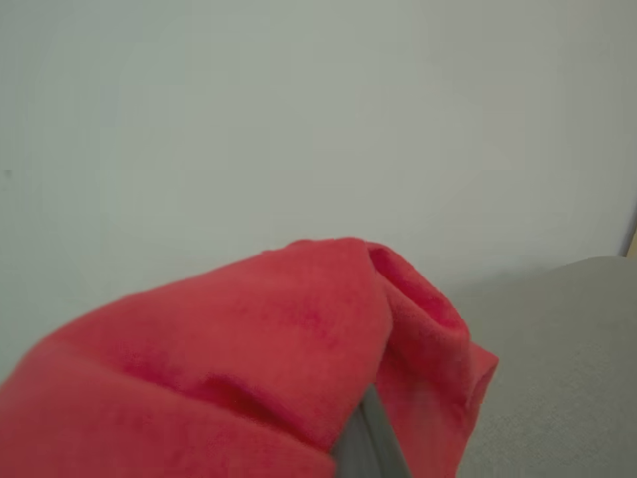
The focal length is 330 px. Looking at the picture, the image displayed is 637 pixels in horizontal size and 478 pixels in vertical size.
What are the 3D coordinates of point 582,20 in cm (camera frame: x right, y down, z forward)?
(45.5, -37.7, 56.7)

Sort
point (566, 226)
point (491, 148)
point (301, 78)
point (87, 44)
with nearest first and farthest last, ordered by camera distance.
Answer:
point (87, 44), point (301, 78), point (491, 148), point (566, 226)

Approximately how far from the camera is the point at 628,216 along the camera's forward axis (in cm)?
77.1

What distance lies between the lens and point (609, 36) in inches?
23.43

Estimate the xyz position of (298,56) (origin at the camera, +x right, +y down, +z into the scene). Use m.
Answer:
(-0.028, -0.244, 0.447)

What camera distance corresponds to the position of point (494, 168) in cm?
60.5

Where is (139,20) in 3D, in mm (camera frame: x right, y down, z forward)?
(-210, -254, 380)

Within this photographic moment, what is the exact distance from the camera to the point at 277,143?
470mm

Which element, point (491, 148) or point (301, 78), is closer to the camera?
point (301, 78)

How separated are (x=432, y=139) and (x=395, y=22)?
0.580 ft

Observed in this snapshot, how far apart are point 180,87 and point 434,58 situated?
37.2cm

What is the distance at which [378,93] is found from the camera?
1.628 feet

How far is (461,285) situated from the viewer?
0.656 metres

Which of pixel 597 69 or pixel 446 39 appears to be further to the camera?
pixel 597 69

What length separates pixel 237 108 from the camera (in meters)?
0.440

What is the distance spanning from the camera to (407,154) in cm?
53.9

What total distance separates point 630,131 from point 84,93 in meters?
0.972

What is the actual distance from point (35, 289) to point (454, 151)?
672mm

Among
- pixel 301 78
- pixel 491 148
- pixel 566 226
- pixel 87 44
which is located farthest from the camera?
pixel 566 226

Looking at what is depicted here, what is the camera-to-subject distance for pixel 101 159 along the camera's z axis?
0.402 metres

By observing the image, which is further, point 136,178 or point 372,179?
point 372,179

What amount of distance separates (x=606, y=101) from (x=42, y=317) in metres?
1.036

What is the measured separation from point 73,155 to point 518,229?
77.0 centimetres
